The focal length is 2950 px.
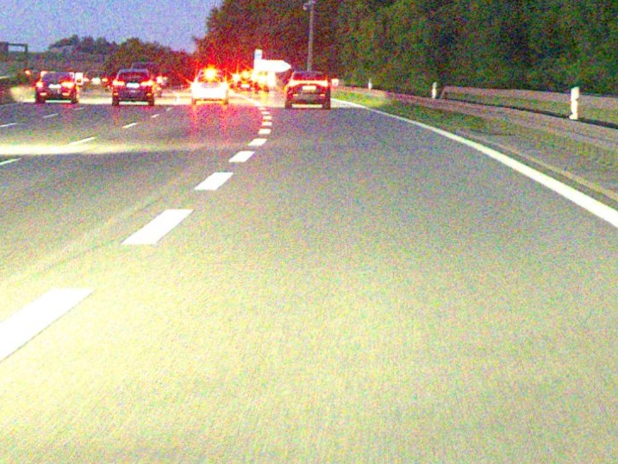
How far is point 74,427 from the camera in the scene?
42.0ft

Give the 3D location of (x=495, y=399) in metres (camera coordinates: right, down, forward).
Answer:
(0.88, 0.78, 13.88)

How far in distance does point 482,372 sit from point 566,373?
436 mm

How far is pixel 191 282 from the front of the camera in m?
21.2

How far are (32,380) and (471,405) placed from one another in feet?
7.64

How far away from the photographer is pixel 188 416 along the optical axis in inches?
525

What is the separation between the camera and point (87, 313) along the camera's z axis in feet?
60.6

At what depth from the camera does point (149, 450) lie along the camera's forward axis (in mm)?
12018

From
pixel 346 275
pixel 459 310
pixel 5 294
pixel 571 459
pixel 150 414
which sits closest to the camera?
pixel 571 459

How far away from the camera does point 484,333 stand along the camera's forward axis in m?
17.3

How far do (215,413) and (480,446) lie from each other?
5.04ft

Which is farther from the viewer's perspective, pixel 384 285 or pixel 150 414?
pixel 384 285

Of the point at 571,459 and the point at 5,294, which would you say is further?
the point at 5,294

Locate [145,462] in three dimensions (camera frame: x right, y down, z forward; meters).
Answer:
(-0.64, 0.90, 11.63)

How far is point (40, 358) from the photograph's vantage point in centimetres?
1584

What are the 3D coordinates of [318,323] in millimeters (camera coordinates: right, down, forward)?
(59, 555, 17953)

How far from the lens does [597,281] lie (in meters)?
21.5

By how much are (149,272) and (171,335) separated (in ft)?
16.8

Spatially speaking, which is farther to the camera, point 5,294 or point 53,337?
point 5,294

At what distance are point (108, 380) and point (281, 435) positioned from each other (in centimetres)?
227

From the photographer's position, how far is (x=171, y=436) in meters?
12.4

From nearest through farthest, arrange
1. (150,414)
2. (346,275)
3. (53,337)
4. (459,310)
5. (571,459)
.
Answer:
(571,459), (150,414), (53,337), (459,310), (346,275)

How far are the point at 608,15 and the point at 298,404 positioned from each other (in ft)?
218
